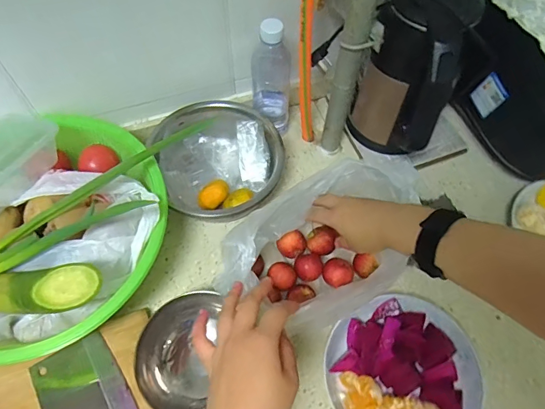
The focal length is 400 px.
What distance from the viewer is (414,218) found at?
0.408m

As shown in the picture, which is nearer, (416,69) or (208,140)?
(416,69)

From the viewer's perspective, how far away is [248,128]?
629mm

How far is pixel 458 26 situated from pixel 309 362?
0.458 m

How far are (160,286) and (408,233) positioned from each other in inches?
14.16

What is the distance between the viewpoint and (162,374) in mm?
470

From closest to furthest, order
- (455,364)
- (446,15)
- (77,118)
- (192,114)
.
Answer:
(446,15)
(455,364)
(77,118)
(192,114)

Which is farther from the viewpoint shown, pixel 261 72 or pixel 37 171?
pixel 261 72

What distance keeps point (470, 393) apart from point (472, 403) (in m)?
0.011

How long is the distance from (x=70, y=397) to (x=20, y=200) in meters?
0.250

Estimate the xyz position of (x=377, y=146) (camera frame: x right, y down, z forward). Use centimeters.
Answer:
(17.9, -9.8, 68.9)

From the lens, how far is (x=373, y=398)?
19.21 inches

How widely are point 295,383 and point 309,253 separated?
25.7cm

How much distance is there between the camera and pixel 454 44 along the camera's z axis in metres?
0.479

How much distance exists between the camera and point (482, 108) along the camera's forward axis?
2.051 feet

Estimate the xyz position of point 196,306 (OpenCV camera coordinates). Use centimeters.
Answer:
(-9.5, 12.7, 50.5)

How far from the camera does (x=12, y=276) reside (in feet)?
1.466

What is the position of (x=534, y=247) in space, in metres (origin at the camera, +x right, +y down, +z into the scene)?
(0.210, 0.035, 0.324)

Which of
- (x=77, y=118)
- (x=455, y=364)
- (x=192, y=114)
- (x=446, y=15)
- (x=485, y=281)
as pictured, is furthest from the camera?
(x=192, y=114)

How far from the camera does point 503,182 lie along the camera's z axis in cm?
67.0

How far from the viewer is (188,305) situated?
0.502 metres

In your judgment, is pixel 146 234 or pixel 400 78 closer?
pixel 146 234

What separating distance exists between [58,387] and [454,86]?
67.3cm
